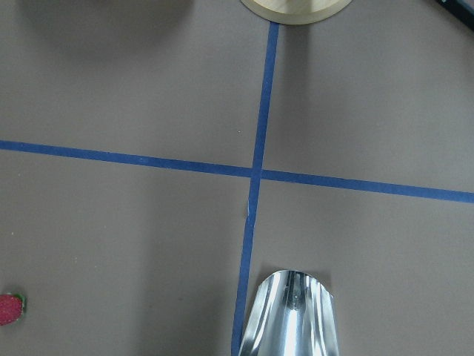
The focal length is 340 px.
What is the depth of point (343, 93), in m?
0.35
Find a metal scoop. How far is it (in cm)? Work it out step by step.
Location: (292, 322)
Endpoints: (250, 313), (333, 313)
Apparent size = 333 - 250 = 83 px
True size ≈ 8.0 cm
Depth = focal length * true size / apparent size = 340 * 8.0 / 83 = 32.8 cm
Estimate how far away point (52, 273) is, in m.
0.37
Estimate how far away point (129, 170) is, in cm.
36.5
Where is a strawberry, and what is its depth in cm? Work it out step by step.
Location: (12, 304)
Endpoints: (12, 294), (12, 322)
Apparent size = 322 - 294 = 28 px
True size ≈ 2.7 cm
Depth = focal length * true size / apparent size = 340 * 2.7 / 28 = 32.8 cm
